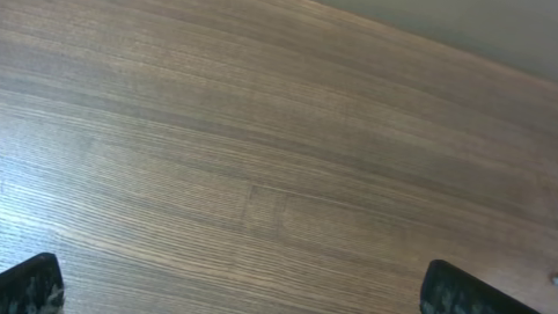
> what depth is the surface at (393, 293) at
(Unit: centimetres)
Measured from the camera, the surface at (393, 293) is 38.4 cm away.
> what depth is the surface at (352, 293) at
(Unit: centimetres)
Measured from the camera, the surface at (352, 293) is 37.2 cm away.
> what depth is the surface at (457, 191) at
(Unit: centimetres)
Measured from the camera, the surface at (457, 191) is 45.5 cm away.
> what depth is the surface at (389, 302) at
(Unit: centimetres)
Measured from the camera, the surface at (389, 302) is 37.9 cm away.
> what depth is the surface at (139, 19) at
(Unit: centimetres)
Measured from the camera, the surface at (139, 19) is 43.3 cm away.
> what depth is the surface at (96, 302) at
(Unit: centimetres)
Measured from the camera, the surface at (96, 302) is 30.7 cm away.
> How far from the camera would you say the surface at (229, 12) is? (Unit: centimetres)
The surface at (229, 12) lies at roughly 47.4 cm from the camera.
